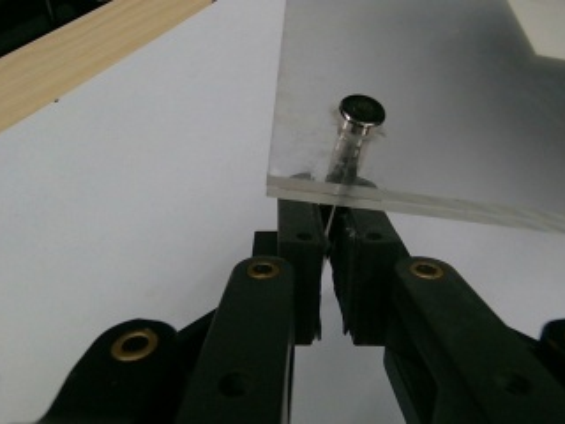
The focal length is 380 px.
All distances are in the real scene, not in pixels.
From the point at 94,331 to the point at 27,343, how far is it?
2.3 centimetres

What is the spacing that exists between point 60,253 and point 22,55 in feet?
0.61

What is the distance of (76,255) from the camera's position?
0.497ft

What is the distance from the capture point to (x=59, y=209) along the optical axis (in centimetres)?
16.5

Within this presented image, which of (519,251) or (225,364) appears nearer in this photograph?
(225,364)

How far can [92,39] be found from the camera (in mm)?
263

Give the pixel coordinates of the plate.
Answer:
(472, 106)

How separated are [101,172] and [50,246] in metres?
0.04

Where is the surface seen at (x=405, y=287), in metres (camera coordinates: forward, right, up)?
(0.067, 0.022, -0.013)

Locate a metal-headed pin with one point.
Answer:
[362,110]

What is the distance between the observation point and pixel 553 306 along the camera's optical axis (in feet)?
0.41

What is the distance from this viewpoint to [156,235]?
6.04 inches

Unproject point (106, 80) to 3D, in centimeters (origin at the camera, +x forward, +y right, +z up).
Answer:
(21.1, -9.5, 7.1)

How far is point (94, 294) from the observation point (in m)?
0.14

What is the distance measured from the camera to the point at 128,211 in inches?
6.35

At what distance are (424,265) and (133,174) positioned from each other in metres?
0.14

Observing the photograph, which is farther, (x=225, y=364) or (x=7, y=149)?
(x=7, y=149)

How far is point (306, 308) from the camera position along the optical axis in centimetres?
8.1

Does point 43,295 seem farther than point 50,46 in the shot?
No
